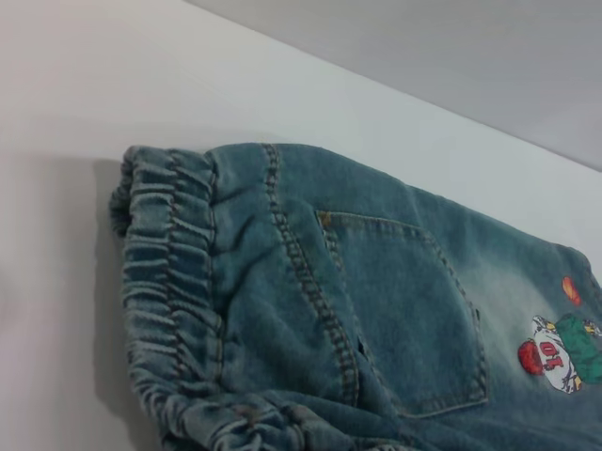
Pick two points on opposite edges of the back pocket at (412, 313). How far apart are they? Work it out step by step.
Actual size ≈ 12.2 cm
Edges: (384, 220), (441, 411)
Apparent size = √((441 − 384)² + (411 − 220)²) = 199 px
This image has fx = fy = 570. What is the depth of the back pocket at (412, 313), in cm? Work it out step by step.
Depth = focal length × actual size ÷ apparent size = 570 × 12.2 ÷ 199 = 34.9 cm
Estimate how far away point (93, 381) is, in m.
0.22
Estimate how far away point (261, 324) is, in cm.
25.7
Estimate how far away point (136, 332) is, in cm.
22.3
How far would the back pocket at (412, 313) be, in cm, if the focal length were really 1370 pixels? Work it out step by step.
Depth = focal length × actual size ÷ apparent size = 1370 × 12.2 ÷ 199 = 84.0 cm
